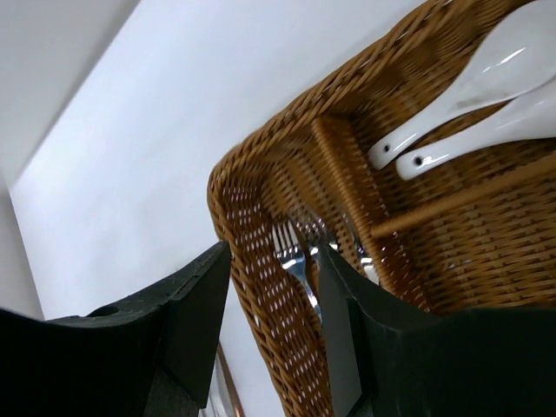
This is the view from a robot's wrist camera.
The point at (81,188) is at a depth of 568 millimetres.
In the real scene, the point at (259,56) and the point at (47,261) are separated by 649 millimetres, point to point.
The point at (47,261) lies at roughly 695 millimetres from the camera.
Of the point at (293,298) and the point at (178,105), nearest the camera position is the point at (293,298).
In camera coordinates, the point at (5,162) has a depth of 684 millimetres.
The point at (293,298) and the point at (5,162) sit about 708 millimetres from each other.
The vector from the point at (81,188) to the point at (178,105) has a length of 290 millimetres.
